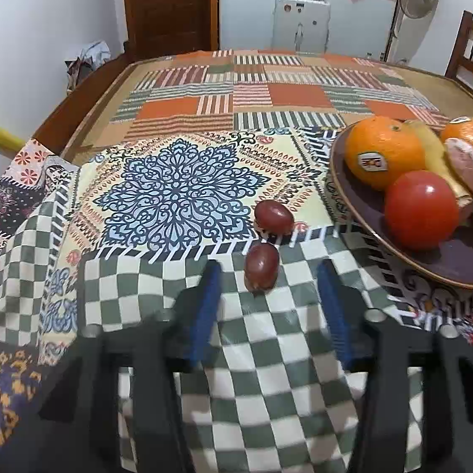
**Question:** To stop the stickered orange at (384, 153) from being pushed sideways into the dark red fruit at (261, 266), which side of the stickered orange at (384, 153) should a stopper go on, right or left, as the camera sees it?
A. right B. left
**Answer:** B.

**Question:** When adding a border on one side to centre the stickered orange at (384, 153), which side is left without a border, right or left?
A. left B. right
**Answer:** A.

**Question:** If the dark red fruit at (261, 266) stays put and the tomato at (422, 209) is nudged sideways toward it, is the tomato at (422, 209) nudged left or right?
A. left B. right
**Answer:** A.

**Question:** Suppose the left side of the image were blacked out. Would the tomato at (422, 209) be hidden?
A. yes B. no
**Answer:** B.

